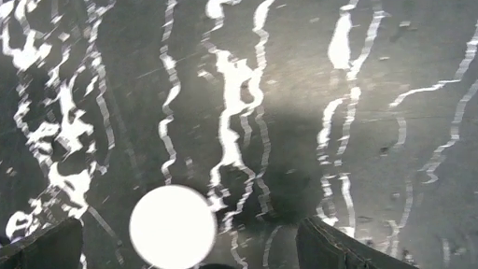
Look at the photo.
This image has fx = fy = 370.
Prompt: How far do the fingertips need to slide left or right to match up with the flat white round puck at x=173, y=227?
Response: left: 1.1 cm

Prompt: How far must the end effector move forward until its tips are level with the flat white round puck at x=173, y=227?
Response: 3.1 cm

